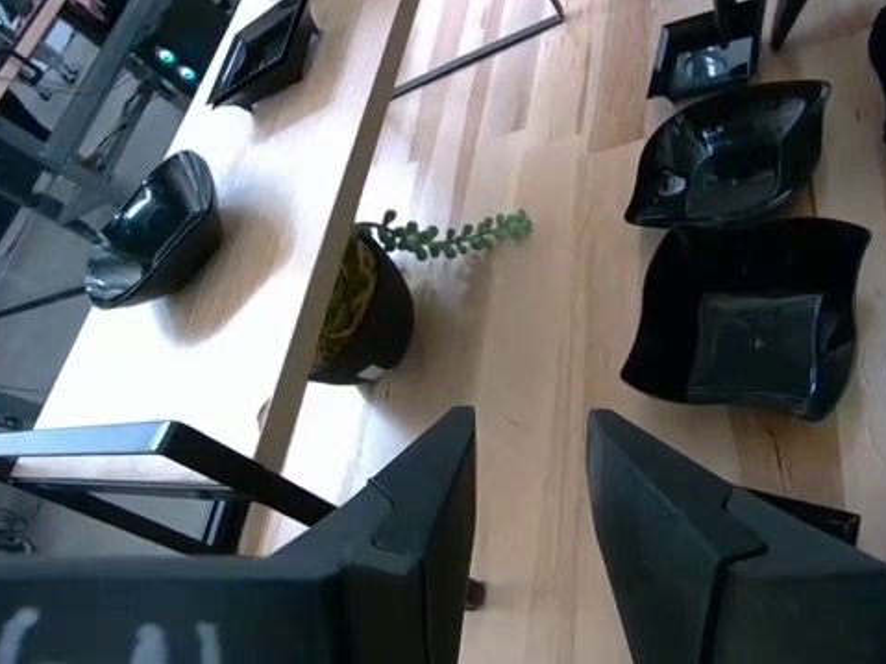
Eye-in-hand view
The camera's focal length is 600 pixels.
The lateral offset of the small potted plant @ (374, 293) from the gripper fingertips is 7.9 centimetres left.
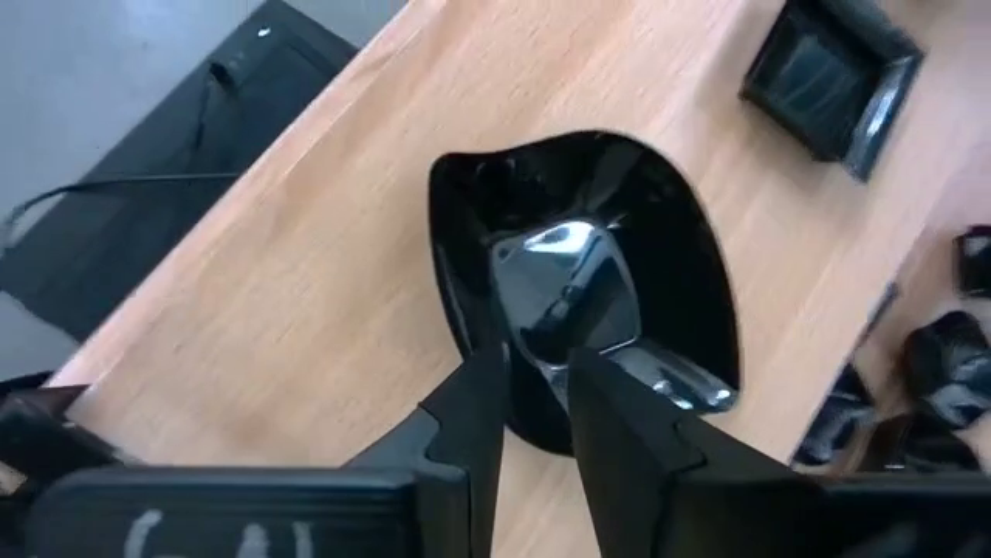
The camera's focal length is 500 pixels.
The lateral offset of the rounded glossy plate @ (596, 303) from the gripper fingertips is 1.7 centimetres right.
